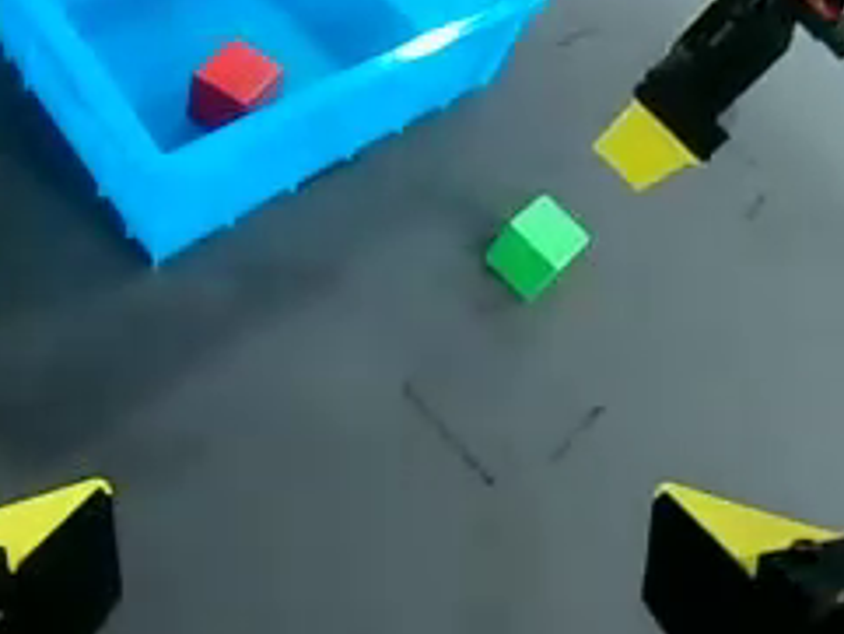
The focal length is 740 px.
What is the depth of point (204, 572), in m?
0.23
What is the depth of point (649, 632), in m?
0.25
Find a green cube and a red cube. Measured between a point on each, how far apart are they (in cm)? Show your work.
Green cube: pixel (537, 243), depth ≈ 31.3 cm
Red cube: pixel (232, 78), depth ≈ 31.0 cm
Difference in the image plane ≈ 14.9 cm
Depth difference = 31.3 − 31.0 = 0.3 cm
Total distance = √(difference in the image plane² + depth difference²) = √(14.9² + 0.3²) = 14.9 cm
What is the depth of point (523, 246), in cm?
31.6
